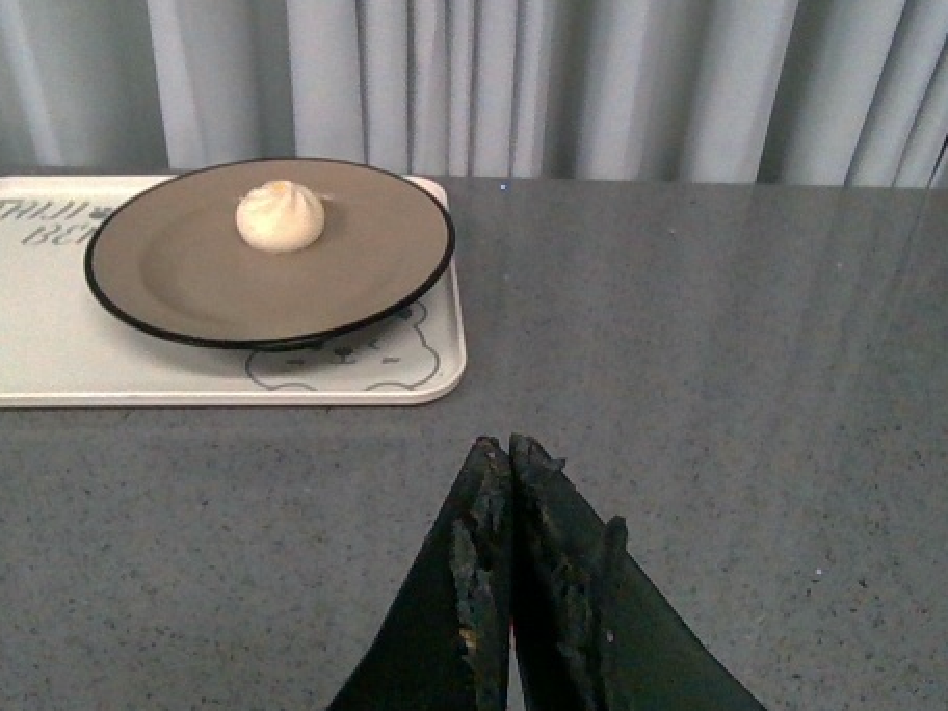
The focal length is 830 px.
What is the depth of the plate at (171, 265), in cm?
50.8
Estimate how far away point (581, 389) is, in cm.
47.2
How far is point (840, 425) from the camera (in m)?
0.45
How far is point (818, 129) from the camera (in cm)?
69.8
